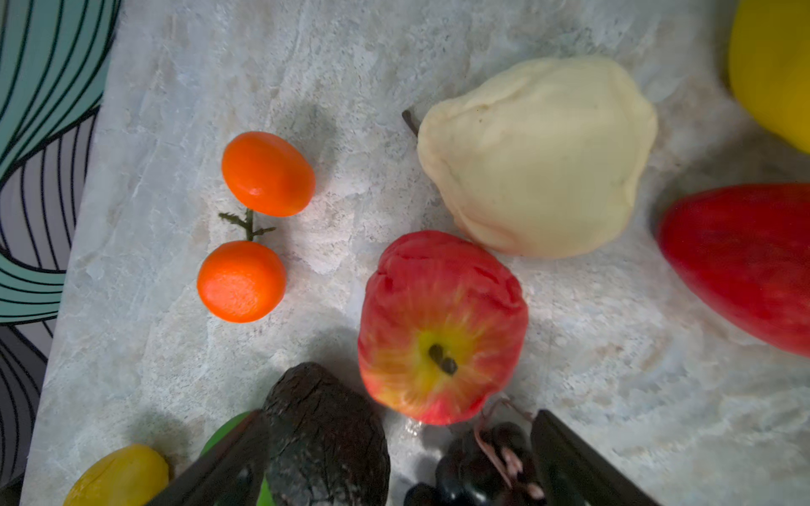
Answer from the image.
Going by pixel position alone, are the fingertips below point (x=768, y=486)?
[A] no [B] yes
A
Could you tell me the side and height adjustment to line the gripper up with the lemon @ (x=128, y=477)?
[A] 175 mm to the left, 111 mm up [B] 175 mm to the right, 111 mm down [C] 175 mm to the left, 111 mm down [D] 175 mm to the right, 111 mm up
C
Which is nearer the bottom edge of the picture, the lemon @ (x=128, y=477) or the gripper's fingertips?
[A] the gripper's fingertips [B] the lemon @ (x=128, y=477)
B
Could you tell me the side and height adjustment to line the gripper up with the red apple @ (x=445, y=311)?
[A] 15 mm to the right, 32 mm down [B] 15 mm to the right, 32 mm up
B
